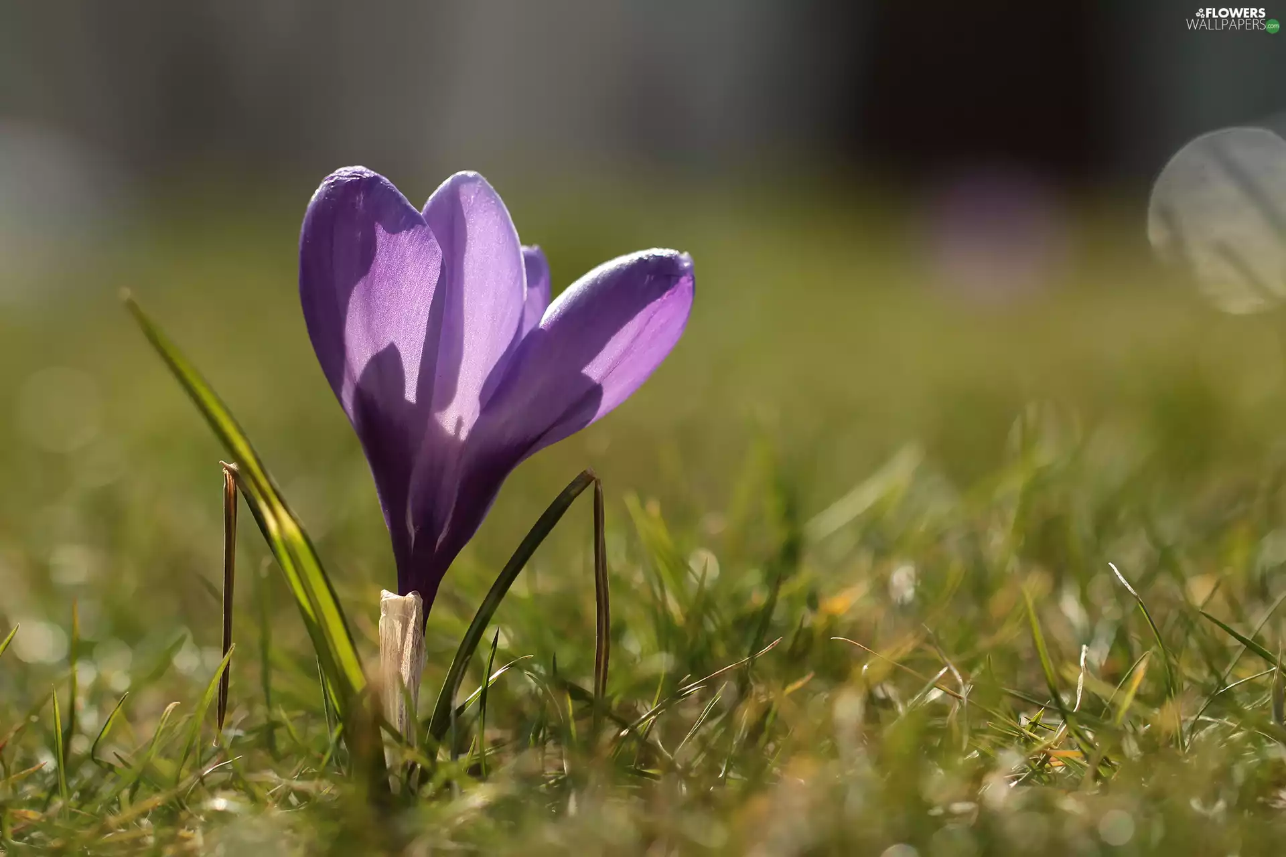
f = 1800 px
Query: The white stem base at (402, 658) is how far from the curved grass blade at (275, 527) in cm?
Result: 2.0 cm
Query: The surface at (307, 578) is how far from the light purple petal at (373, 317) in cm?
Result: 2.9 cm
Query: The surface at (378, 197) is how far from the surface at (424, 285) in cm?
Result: 1.1 cm
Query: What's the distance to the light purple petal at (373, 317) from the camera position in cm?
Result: 19.5 cm
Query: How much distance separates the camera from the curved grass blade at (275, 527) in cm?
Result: 19.5 cm
